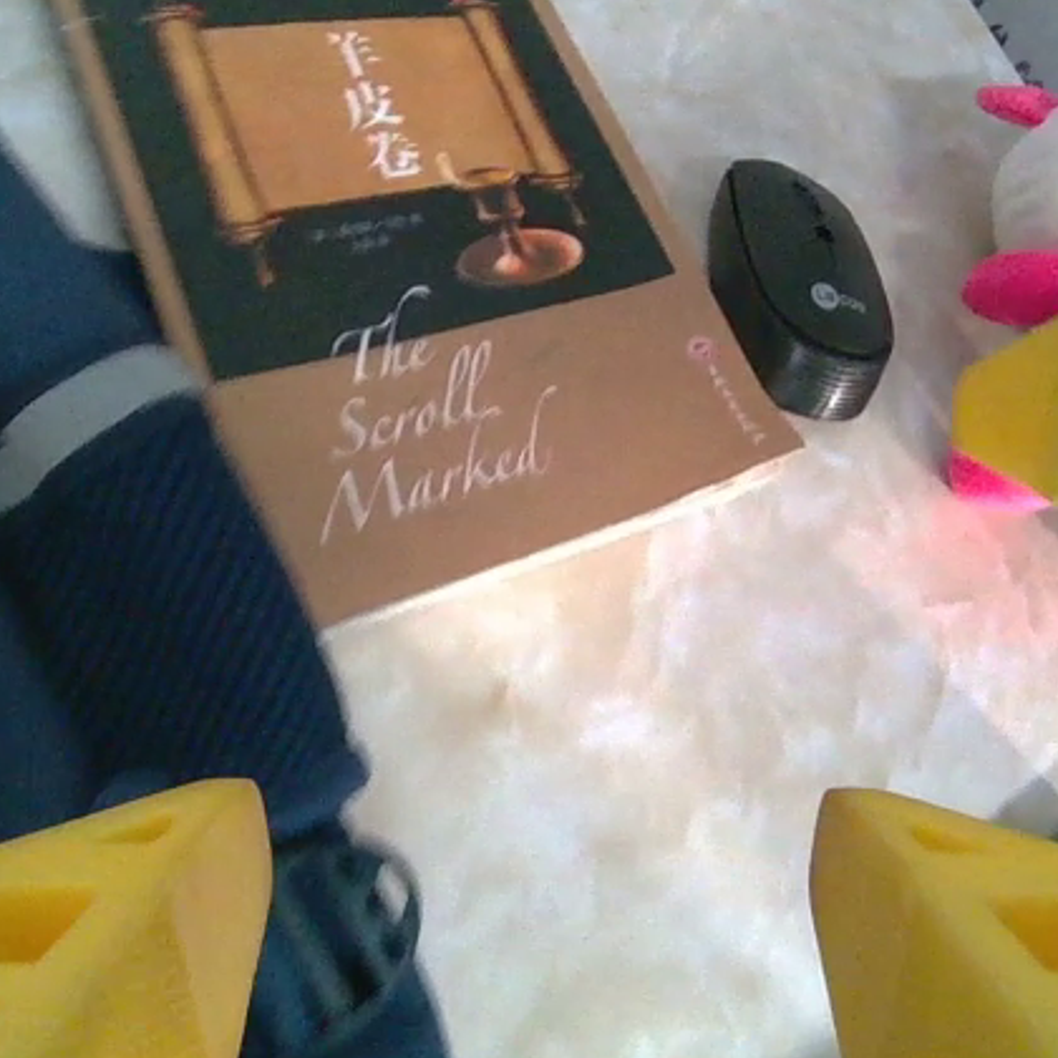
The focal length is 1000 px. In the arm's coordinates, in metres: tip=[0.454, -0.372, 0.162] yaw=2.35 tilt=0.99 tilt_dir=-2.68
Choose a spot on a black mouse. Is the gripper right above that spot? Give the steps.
Black mouse: pixel (802, 285)
Where the gripper would land: (316, 888)
Error right in the image ≈ 0.136 m
Error up in the image ≈ 0.178 m
Image right, in the arm's axes = (cos(yaw), sin(yaw)) = (cos(2.35), sin(2.35)) = (-0.703, 0.711)
Image up, in the arm's axes = (-sin(yaw), cos(yaw)) = (-0.711, -0.703)
Move = error right * image right + error up * image up = 0.136 * (-0.703, 0.711) + 0.178 * (-0.711, -0.703) = (-0.222, -0.028) m
New position = tip + move = (0.454, -0.372) + (-0.222, -0.028) = (0.232, -0.400) m
Length of the move = sqrt((-0.222)^2 + (-0.028)^2) = 0.224 m
Lined up (within 0.02 m)? 0.224 >= 0.02, so no
